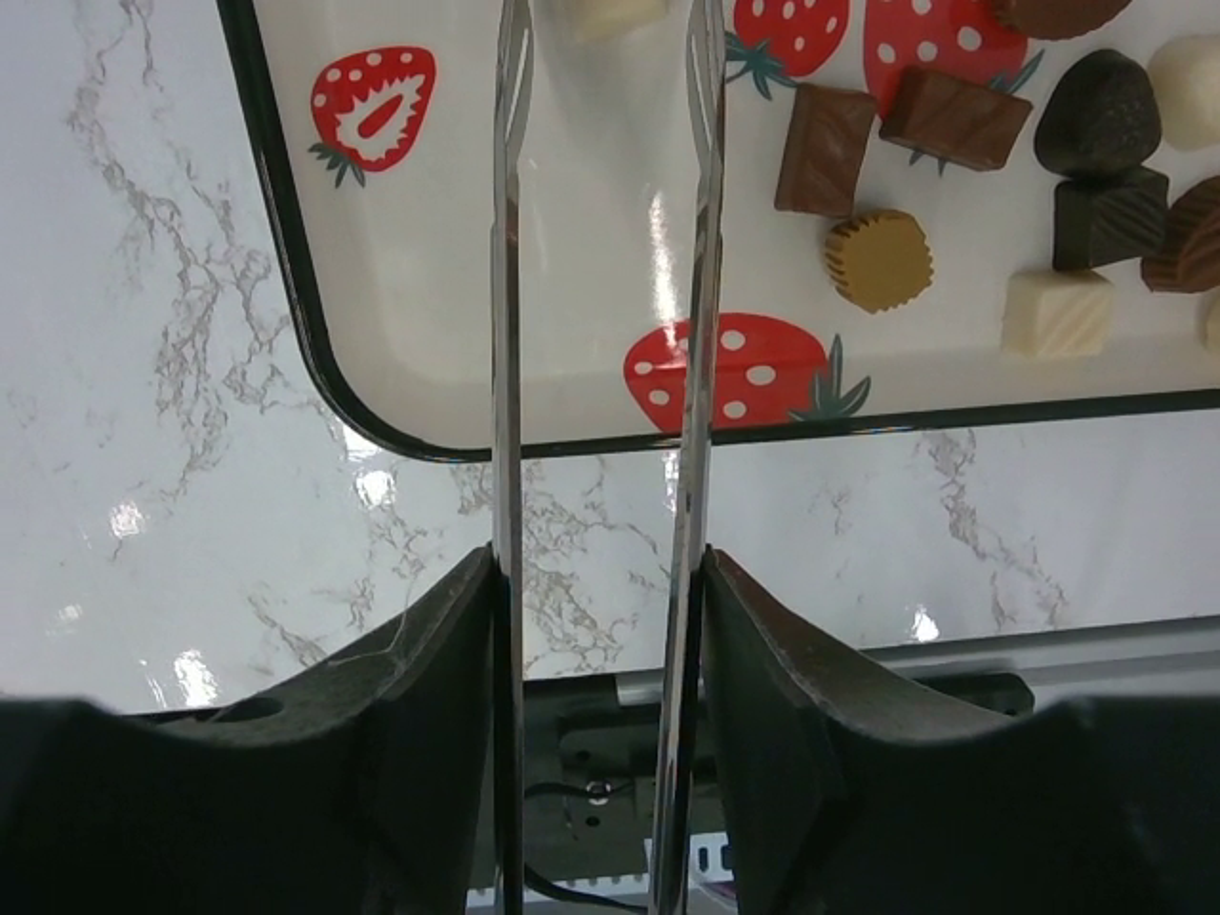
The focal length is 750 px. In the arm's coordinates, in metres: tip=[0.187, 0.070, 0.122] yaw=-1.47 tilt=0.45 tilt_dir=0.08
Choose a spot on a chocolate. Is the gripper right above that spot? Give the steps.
Chocolate: at (832, 119)
Where the gripper would land: (595, 389)
Gap right in the picture ≈ 0.067 m
Gap up in the picture ≈ 0.083 m
Picture right, in the arm's axes = (cos(yaw), sin(yaw)) = (cos(-1.47), sin(-1.47)) = (0.101, -0.995)
Picture up, in the arm's axes = (-sin(yaw), cos(yaw)) = (0.995, 0.101)
Move = gap right * picture right + gap up * picture up = 0.067 * (0.101, -0.995) + 0.083 * (0.995, 0.101) = (0.089, -0.058) m
Target = tip + move = (0.187, 0.070) + (0.089, -0.058) = (0.276, 0.012) m
Length of the move = sqrt(0.089^2 + (-0.058)^2) = 0.106 m
Lined up (within 0.02 m)? 0.106 >= 0.02, so no
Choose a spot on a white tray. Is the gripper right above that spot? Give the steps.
White tray: at (384, 256)
Where the gripper would land: (595, 389)
Gap right in the picture ≈ -0.066 m
Gap up in the picture ≈ 0.044 m
Picture right, in the arm's axes = (cos(yaw), sin(yaw)) = (cos(-1.47), sin(-1.47)) = (0.101, -0.995)
Picture up, in the arm's axes = (-sin(yaw), cos(yaw)) = (0.995, 0.101)
Move = gap right * picture right + gap up * picture up = -0.066 * (0.101, -0.995) + 0.044 * (0.995, 0.101) = (0.037, 0.070) m
Target = tip + move = (0.187, 0.070) + (0.037, 0.070) = (0.224, 0.140) m
Length of the move = sqrt(0.037^2 + 0.070^2) = 0.079 m
Lined up (within 0.02 m)? 0.079 >= 0.02, so no
